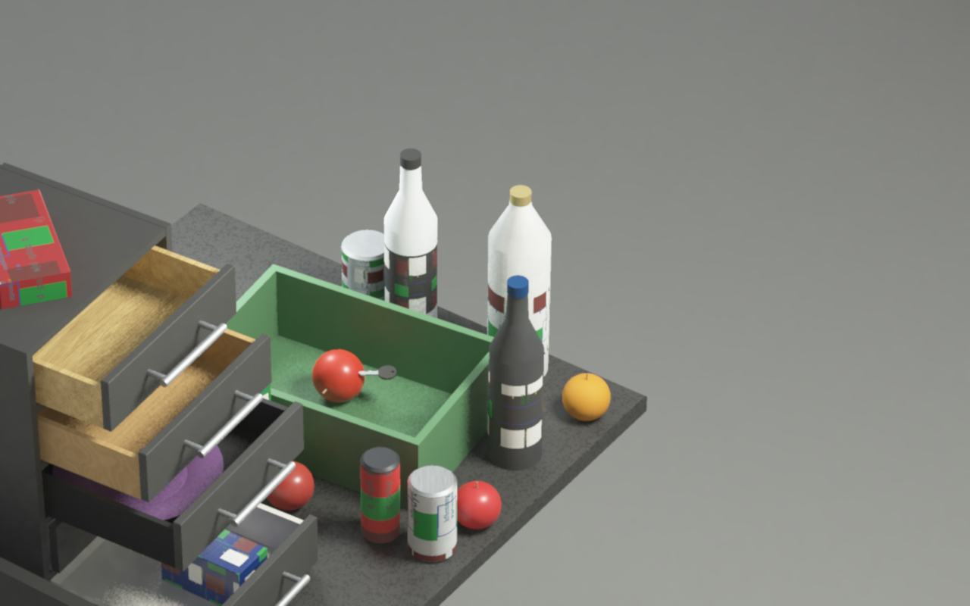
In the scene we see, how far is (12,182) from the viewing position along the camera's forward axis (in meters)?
5.12

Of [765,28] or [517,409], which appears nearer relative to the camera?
[517,409]

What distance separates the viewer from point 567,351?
698.5 cm

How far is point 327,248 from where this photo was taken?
7226 mm

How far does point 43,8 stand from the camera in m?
7.87

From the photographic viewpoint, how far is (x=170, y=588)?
5.18m

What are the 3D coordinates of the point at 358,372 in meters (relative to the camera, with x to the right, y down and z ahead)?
(-0.179, 0.098, 5.477)

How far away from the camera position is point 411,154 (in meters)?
5.48

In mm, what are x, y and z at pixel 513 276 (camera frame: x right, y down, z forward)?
(39, -36, 5259)

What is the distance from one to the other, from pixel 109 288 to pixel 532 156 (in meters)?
2.47

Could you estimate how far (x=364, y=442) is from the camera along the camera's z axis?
5303 millimetres

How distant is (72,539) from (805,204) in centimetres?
260.9

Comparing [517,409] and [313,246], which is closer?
[517,409]

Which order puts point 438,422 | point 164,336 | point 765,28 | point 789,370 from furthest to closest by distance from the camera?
point 765,28
point 789,370
point 438,422
point 164,336

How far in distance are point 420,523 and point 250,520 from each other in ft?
0.76

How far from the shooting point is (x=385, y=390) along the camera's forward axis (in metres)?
5.54

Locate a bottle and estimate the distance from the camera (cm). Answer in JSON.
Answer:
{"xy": [516, 385], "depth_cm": 530.9}

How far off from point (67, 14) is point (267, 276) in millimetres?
2419
